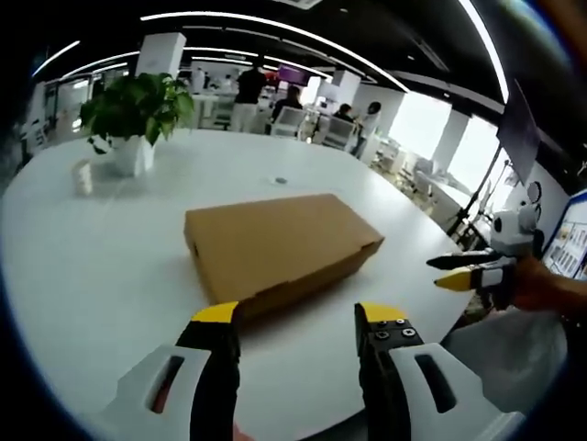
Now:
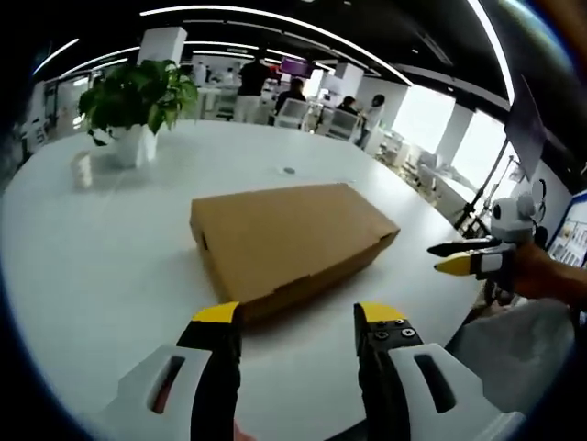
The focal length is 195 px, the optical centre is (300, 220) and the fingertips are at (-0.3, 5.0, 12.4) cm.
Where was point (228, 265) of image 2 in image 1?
[217, 271]
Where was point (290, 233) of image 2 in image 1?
[276, 242]
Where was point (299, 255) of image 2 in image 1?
[283, 263]
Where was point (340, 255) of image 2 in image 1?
[321, 263]
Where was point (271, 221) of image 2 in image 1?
[258, 231]
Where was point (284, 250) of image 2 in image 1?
[269, 258]
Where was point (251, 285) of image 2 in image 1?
[238, 289]
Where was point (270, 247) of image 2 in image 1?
[256, 255]
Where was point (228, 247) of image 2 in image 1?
[218, 255]
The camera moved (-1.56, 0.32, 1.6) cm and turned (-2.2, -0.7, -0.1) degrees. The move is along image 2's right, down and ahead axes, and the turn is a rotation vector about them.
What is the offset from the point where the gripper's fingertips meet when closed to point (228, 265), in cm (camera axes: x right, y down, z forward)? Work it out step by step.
Match in image 1: (217, 271)
Lens distortion: small
Corrected for the turn = (217, 271) rotated by (2.2, 0.7, 0.1) degrees = (220, 263)
Shift in x = 220 − 228 = -8 px, too small to triangulate
Depth ≈ 17.0 cm
Right of the camera ≈ -6.7 cm
Down from the camera ≈ 4.3 cm
From the fingertips = (right, down, depth) − fingertips = (-6.7, 4.3, 17.0) − (-0.3, 5.0, 12.4) = (-6.4, -0.7, 4.6) cm
Between the fingers? no
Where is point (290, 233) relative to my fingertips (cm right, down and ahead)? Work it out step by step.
Match in image 1: (276, 242)
Lens distortion: small
Corrected for the turn = (276, 242) rotated by (2.2, 0.7, 0.1) degrees = (278, 234)
Shift in x = 278 − 290 = -12 px
Pixels from centre = 278 − 300 = -22 px
Depth = (focal length × move right − pixels from centre × move ahead) ÷ shift = (195 × (-1.56) − (-22) × 1.6) ÷ (-12) = (-304.2 − (-35.2)) ÷ (-12) = -269 ÷ (-12) = 22.4 cm
Right of the camera = (x − centre x) × depth ÷ focal length = (290 − 300) × 22.4 ÷ 195 = -1.1 cm
Down from the camera = (y − centre y) × depth ÷ focal length = (233 − 220) × 22.4 ÷ 195 = 1.5 cm
From the fingertips = (right, down, depth) − fingertips = (-1.1, 1.5, 22.4) − (-0.3, 5.0, 12.4) = (-0.8, -3.5, 10.0) cm
Between the fingers? no
